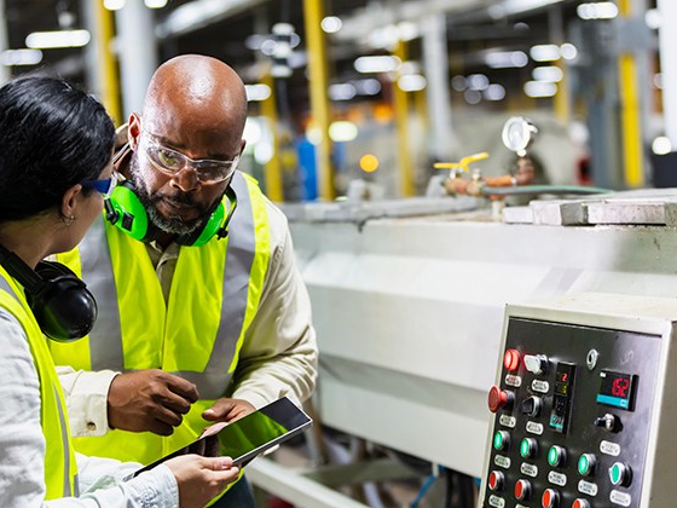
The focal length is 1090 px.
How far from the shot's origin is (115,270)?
5.84 ft

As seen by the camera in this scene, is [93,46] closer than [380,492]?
No

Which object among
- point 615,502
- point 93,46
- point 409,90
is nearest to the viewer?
point 615,502

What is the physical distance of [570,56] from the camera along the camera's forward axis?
1329cm

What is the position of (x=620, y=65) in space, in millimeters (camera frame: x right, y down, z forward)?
(1538, -1024, 6002)

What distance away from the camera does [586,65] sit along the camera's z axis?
6.20 m

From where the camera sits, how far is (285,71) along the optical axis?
5387mm

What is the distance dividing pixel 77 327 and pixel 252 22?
12262mm

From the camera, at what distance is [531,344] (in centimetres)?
149

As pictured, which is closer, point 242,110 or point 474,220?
point 242,110

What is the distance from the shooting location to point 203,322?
1.83 meters

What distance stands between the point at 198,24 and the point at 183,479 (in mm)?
9023

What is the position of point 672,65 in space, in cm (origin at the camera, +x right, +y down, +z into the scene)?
(78, -44, 256)

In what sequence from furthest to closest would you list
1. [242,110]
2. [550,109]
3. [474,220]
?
[550,109]
[474,220]
[242,110]

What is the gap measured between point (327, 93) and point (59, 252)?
342 cm

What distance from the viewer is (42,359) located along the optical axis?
1.26 m

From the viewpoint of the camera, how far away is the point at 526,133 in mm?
2043

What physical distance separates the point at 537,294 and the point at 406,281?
0.43 m

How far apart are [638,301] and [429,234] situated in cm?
79

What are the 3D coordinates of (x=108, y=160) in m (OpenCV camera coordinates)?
(-0.29, -0.12, 1.39)

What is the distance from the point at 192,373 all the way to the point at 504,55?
656 inches

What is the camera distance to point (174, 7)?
10.4 meters
